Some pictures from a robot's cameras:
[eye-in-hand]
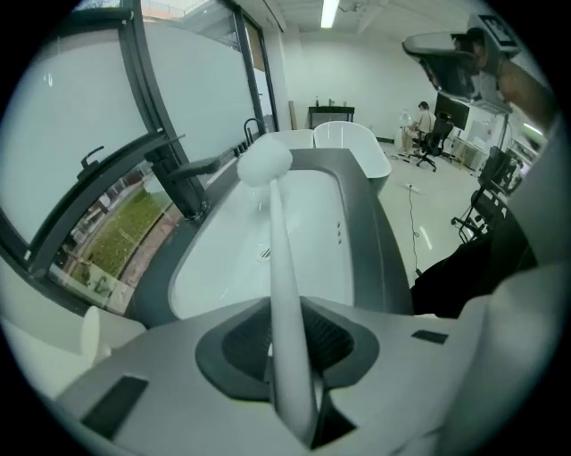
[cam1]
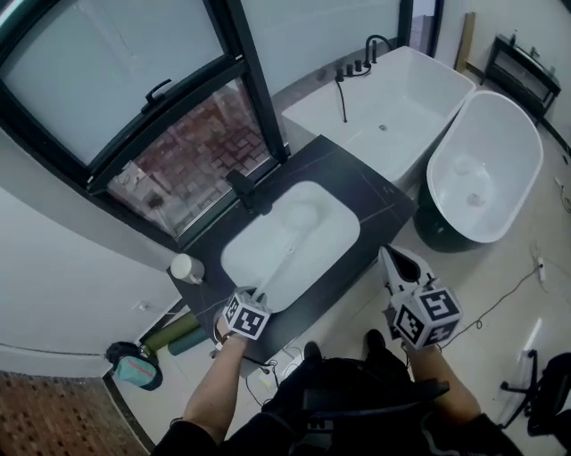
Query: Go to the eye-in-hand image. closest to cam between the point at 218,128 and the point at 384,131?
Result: The point at 218,128.
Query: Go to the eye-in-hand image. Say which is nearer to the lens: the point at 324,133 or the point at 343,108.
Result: The point at 324,133.
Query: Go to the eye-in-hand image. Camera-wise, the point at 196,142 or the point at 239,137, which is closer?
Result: The point at 196,142.
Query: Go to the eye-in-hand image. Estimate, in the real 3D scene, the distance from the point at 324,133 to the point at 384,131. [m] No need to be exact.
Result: 3.3 m.
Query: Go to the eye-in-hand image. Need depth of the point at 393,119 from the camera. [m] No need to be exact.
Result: 2.7 m.
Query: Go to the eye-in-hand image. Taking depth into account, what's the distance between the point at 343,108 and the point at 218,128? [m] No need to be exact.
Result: 3.6 m.
